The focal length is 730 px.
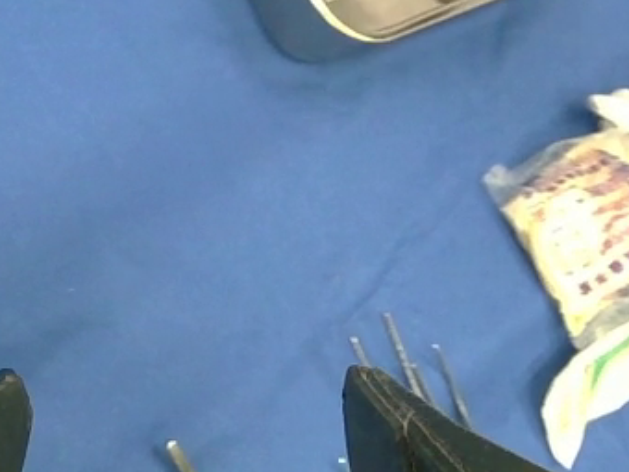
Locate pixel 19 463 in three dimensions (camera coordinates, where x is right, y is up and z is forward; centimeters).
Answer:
(-5.8, -4.4, 13.3)

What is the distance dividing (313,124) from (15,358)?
0.161m

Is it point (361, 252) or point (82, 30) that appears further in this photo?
point (361, 252)

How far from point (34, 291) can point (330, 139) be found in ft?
0.483

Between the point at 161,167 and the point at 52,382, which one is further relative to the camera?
the point at 161,167

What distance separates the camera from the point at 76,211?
25.8 cm

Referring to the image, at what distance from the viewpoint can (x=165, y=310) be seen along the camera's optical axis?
271 millimetres

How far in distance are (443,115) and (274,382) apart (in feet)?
0.525

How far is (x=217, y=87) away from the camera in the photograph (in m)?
0.300

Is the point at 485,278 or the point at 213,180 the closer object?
the point at 213,180

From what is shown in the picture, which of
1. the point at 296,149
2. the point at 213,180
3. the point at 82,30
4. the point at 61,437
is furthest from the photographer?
the point at 296,149

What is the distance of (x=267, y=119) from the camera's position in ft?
1.022

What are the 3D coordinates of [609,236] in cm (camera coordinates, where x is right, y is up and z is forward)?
(14.1, -0.1, 37.0)

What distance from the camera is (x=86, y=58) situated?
0.270 meters

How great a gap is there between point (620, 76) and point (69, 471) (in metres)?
0.377

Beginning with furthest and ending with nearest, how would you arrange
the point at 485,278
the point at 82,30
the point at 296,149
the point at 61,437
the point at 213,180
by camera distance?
the point at 485,278, the point at 296,149, the point at 213,180, the point at 82,30, the point at 61,437

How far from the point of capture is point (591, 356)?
373mm

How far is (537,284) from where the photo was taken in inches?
14.77

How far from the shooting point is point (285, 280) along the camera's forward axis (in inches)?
11.91

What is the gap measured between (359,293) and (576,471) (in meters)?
0.165

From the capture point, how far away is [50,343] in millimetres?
244

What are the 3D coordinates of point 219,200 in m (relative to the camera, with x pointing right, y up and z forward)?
(-0.039, 0.014, 0.292)

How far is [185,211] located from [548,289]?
0.191 m
